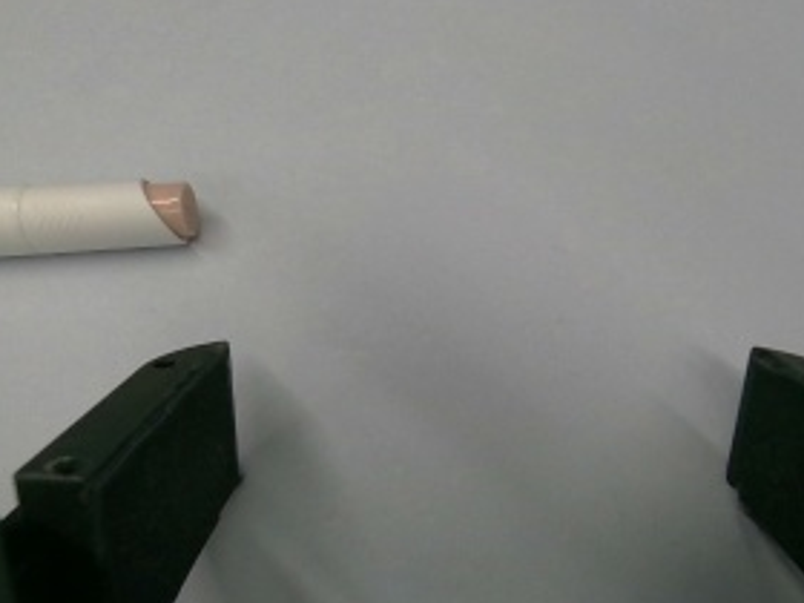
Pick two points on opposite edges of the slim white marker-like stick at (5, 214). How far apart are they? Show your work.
Actual span ~ 1.1 cm
Edge pixels: (4, 191), (7, 254)
Apparent span = sqrt((7 - 4)**2 + (254 - 191)**2) = 63 px
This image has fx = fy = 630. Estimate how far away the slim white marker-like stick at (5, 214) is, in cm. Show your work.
Distance from the camera = focal length * actual span / apparent span = 630 * 1.1 / 63 = 11.0 cm
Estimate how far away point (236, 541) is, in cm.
9.6
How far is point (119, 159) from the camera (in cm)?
13.2
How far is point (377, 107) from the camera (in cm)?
13.9
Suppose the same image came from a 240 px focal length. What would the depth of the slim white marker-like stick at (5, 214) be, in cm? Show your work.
Distance from the camera = focal length * actual span / apparent span = 240 * 1.1 / 63 = 4.2 cm
